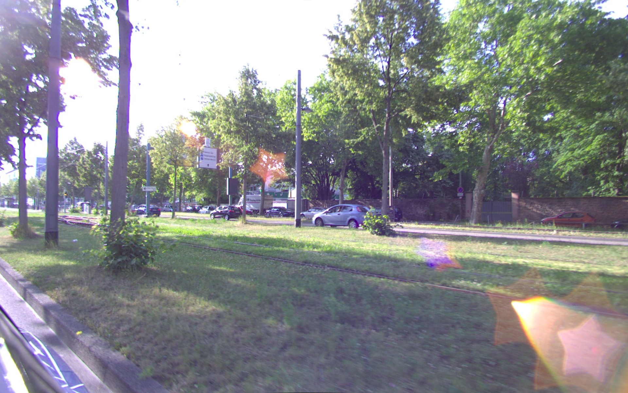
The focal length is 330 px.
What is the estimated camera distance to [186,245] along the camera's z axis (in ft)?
36.6

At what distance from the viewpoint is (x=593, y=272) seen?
22.0 feet

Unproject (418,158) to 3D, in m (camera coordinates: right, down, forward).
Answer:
(13.79, -4.53, 41.26)

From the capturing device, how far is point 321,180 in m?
52.7

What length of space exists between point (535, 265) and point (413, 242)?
15.8 feet

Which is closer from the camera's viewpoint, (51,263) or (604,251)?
(51,263)

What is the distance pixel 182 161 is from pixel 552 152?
4955 centimetres

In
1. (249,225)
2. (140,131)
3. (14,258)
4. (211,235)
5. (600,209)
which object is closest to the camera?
(14,258)

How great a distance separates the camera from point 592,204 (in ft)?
90.2

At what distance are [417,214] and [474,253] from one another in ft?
101

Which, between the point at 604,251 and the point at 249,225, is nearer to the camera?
the point at 604,251

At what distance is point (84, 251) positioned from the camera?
30.6 feet

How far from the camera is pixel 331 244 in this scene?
36.0 ft

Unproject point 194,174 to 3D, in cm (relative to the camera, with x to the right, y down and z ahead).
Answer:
(-1559, -277, 4439)

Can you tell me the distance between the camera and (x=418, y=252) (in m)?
9.19

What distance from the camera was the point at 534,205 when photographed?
30388mm

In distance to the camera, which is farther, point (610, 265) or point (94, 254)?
point (94, 254)

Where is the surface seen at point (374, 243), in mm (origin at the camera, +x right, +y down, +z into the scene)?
(2221, 1593, 11080)

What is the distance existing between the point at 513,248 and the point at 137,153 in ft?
118

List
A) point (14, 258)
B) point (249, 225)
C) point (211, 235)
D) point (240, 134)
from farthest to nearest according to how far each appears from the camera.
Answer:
point (249, 225) > point (240, 134) > point (211, 235) > point (14, 258)

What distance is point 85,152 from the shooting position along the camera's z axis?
47362 millimetres

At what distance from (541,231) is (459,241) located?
368 inches

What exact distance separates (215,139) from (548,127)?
33509mm
